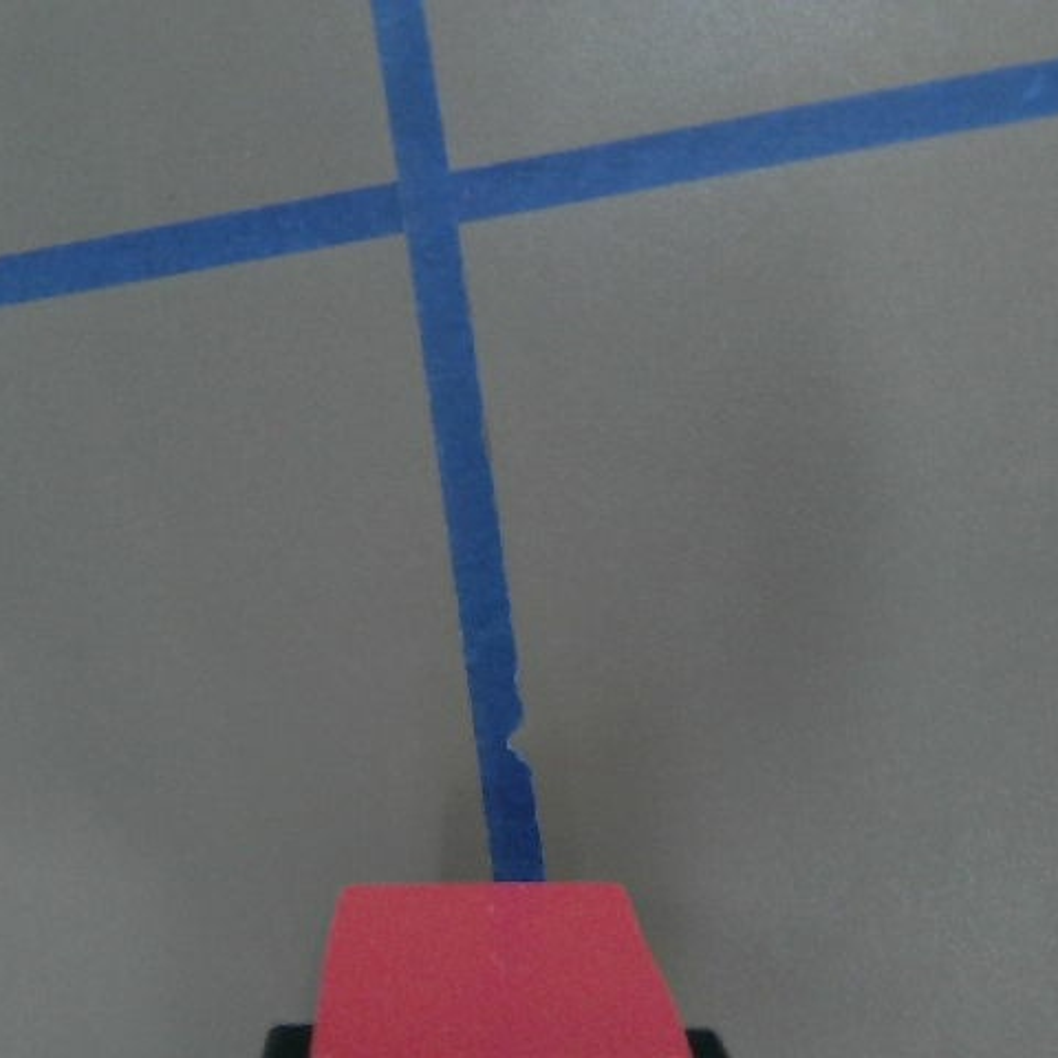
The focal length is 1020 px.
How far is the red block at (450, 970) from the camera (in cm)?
14.1
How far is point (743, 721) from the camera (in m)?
0.191
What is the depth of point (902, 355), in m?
0.187
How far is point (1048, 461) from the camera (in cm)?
18.4
